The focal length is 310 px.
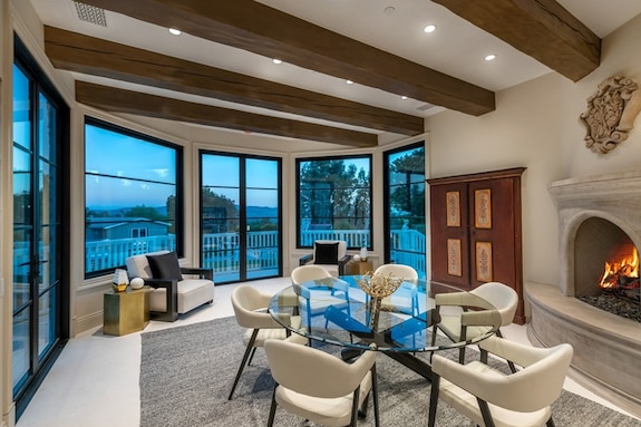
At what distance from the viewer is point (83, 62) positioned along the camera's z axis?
283 centimetres

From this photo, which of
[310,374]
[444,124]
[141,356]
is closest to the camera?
[310,374]

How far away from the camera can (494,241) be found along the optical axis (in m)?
4.02

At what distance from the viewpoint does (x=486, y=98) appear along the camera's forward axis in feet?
13.2

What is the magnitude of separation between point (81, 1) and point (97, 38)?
0.96 metres

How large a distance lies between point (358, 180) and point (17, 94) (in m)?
5.07

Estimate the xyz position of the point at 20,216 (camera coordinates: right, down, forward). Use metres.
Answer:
(-2.27, 0.03, 2.33)

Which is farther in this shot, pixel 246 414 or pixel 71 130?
pixel 71 130

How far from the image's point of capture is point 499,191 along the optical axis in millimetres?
3960

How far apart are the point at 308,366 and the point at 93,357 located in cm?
269

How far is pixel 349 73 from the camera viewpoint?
9.71 ft

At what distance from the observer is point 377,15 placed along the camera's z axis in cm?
252

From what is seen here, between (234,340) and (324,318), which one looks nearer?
(324,318)

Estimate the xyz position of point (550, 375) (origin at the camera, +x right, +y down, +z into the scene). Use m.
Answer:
(1.01, 0.71, 1.33)

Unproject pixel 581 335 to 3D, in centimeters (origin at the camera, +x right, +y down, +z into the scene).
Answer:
(213, 99, 247)

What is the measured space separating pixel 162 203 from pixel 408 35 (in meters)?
4.43

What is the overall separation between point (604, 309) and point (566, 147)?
1691mm

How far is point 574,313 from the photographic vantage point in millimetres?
2607

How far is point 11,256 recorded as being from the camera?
1.90 meters

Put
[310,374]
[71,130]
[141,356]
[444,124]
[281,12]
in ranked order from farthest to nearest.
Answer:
1. [444,124]
2. [71,130]
3. [141,356]
4. [281,12]
5. [310,374]

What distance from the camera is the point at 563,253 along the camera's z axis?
3.15 meters

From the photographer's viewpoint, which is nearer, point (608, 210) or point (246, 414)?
point (246, 414)

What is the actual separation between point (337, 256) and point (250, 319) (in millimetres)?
3648
